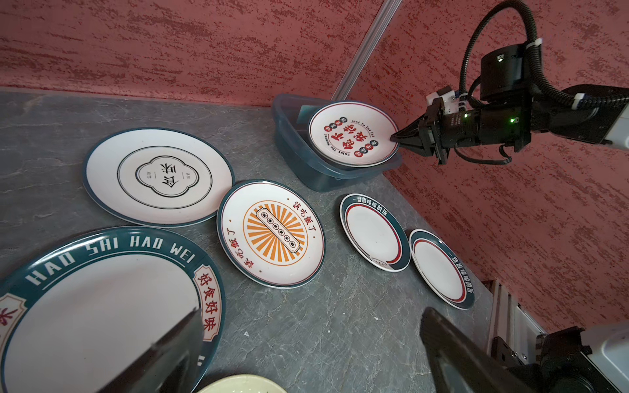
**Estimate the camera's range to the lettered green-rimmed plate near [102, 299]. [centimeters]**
21.3 cm

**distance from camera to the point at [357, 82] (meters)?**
0.790 m

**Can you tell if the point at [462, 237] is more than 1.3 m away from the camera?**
no

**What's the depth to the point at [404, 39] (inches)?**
26.3 in

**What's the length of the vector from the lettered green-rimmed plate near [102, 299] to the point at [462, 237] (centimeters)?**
79.8 cm

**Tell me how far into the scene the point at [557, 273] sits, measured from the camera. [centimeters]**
54.6 cm

